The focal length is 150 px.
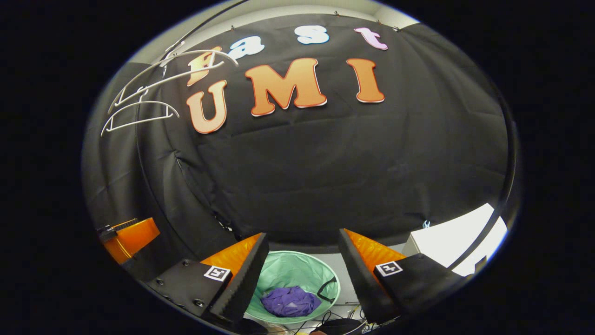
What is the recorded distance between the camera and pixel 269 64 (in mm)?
576

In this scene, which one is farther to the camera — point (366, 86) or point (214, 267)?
point (366, 86)

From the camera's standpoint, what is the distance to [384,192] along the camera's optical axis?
75.1 centimetres

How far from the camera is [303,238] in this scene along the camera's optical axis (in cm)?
93.7

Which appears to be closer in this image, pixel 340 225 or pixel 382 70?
pixel 382 70

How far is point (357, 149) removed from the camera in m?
0.690

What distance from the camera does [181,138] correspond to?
2.320 feet

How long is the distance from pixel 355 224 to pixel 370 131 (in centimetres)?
64.8

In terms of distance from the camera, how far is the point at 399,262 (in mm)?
63

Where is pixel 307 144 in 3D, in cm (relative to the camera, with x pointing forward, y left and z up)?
(70.9, -4.5, 14.5)

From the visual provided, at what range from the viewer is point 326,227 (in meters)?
0.878

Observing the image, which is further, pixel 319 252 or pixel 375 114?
pixel 319 252

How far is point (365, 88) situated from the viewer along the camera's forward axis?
1.901 feet

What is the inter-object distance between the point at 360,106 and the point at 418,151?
18.02 inches

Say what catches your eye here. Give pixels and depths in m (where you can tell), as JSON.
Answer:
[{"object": "grey floor", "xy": [346, 278], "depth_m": 0.771}, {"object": "crumpled purple garment", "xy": [290, 301]}, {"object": "mint-green round hamper", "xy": [288, 274]}]

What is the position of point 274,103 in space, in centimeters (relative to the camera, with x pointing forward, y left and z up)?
(65.1, 12.0, 37.9)

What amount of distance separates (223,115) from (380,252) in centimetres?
85.5

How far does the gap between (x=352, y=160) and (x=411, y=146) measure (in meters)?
0.381
